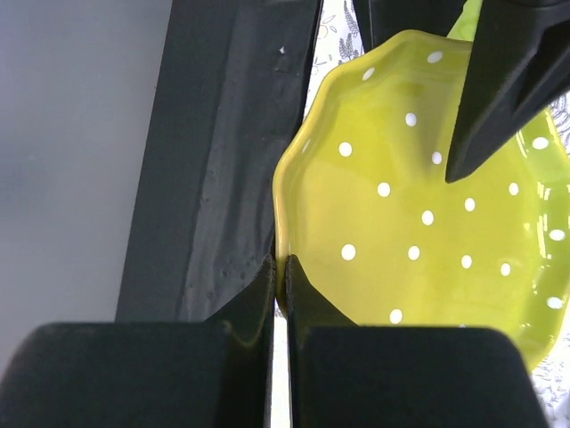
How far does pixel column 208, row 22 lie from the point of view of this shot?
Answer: 0.276 m
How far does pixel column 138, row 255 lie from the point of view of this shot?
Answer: 0.281 m
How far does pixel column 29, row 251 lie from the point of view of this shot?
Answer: 0.303 m
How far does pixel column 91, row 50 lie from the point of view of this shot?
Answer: 0.298 m
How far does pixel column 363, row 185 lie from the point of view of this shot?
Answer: 0.173 m
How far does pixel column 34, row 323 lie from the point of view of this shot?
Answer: 0.299 m
